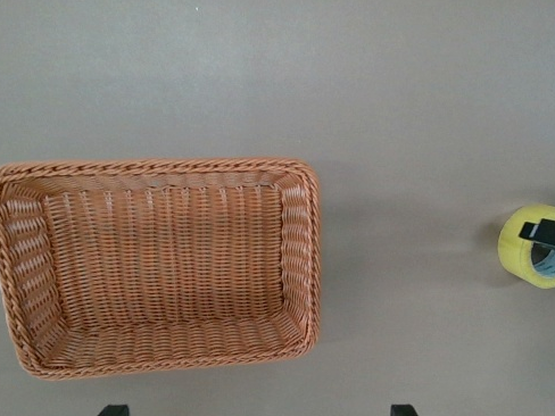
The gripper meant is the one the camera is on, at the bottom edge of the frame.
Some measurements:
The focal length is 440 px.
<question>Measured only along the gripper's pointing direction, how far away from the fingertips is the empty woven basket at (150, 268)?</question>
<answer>The empty woven basket at (150, 268) is 375mm ahead.</answer>
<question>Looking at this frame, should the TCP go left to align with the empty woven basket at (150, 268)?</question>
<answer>Yes</answer>
